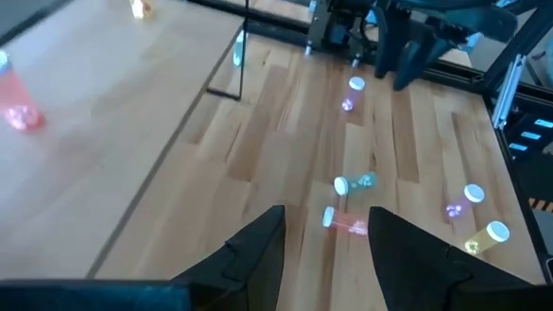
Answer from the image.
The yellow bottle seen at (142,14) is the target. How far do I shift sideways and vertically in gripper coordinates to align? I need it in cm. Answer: left: 21.3cm; up: 10.6cm
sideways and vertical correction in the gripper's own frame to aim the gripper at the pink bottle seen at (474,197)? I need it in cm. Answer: right: 22.9cm; down: 13.0cm
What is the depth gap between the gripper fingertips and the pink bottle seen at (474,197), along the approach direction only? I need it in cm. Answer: roughly 29.6cm
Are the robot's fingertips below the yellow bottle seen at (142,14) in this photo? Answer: yes
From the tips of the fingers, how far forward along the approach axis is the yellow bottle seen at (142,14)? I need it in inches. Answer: roughly 12.7in
